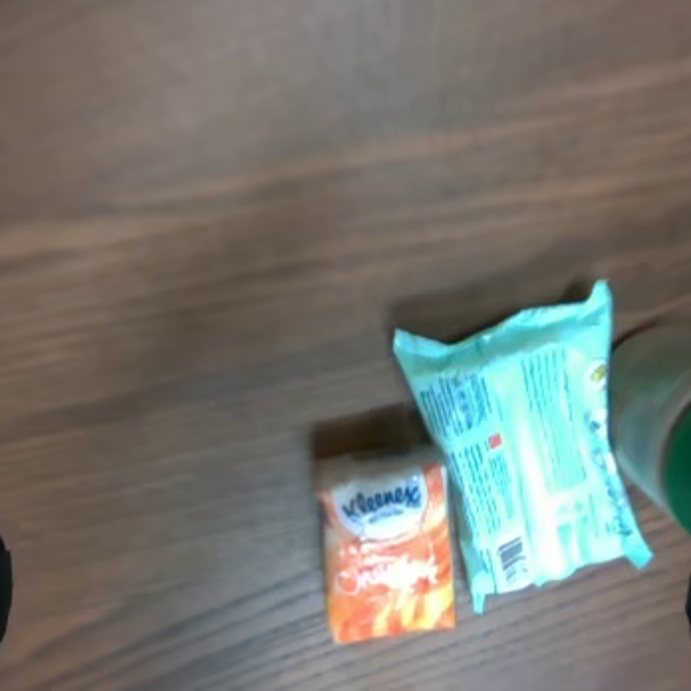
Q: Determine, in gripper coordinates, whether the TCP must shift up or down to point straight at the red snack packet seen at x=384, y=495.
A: Down.
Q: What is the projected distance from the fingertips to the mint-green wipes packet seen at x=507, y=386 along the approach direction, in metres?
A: 0.135 metres.
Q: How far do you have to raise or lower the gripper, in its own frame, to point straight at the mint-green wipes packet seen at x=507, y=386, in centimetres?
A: Down: 5.0 centimetres.
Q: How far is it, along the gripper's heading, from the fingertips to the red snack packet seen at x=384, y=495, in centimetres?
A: 12.3 centimetres.
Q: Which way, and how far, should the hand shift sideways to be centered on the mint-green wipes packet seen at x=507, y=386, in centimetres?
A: Right: 6.3 centimetres.
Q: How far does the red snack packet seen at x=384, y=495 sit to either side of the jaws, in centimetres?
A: Right: 1.8 centimetres.
